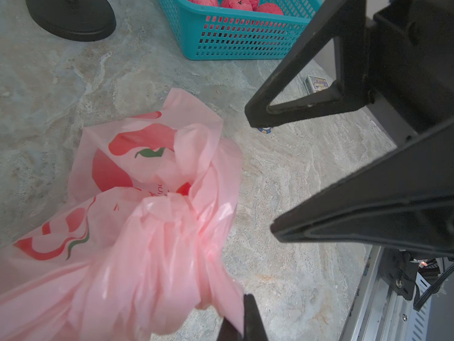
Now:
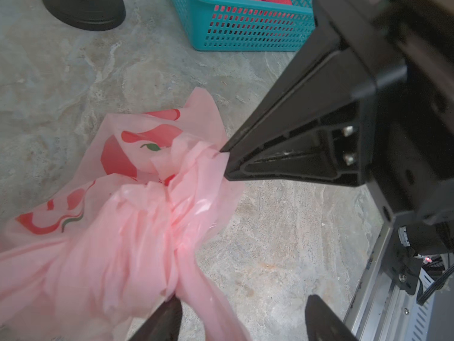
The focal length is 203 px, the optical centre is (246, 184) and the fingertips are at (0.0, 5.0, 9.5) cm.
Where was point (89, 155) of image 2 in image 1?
[77, 170]
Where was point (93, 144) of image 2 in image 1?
[79, 159]
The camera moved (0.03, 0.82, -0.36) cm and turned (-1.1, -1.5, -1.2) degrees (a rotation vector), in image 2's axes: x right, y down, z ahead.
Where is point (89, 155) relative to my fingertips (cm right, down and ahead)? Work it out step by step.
Same point in image 1: (77, 170)
Lens distortion: small
With the camera's turn undone = (77, 170) rotated by (1.1, 1.5, 1.2) degrees = (86, 163)
Shift in y = 163 - 155 = 8 px, too small to triangulate
Depth ≈ 23.9 cm
Right of the camera ≈ -18.5 cm
Down from the camera ≈ -3.2 cm
From the fingertips = (right, down, depth) - fingertips = (-18.5, -3.2, 23.9) - (0.0, 5.0, 9.5) = (-18.5, -8.2, 14.4) cm
If I closed now, would that point be between the fingertips? no
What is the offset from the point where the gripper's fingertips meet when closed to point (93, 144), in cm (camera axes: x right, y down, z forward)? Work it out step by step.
Same point in image 1: (79, 159)
Lens distortion: small
With the camera's turn undone = (79, 159) rotated by (1.1, 1.5, 1.2) degrees = (88, 152)
Shift in y = 152 - 144 = 8 px, too small to triangulate
Depth ≈ 24.4 cm
Right of the camera ≈ -18.4 cm
Down from the camera ≈ -4.5 cm
From the fingertips = (right, down, depth) - fingertips = (-18.4, -4.5, 24.4) - (0.0, 5.0, 9.5) = (-18.4, -9.5, 14.9) cm
If I closed now, would that point be between the fingertips? no
